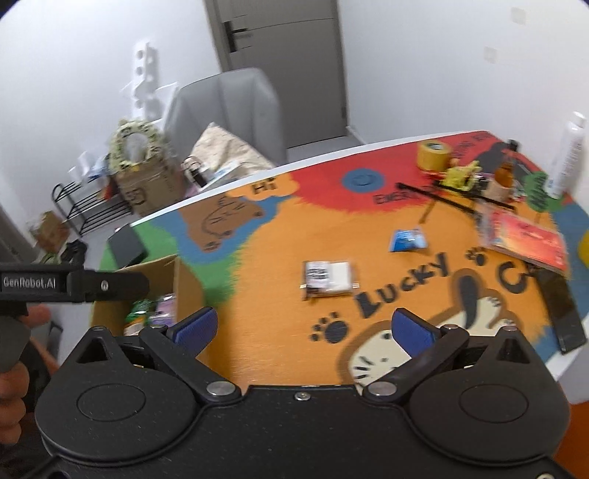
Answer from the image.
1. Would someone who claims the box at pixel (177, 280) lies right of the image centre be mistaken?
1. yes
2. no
1. yes
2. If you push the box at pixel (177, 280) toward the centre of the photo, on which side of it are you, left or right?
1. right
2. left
2. left
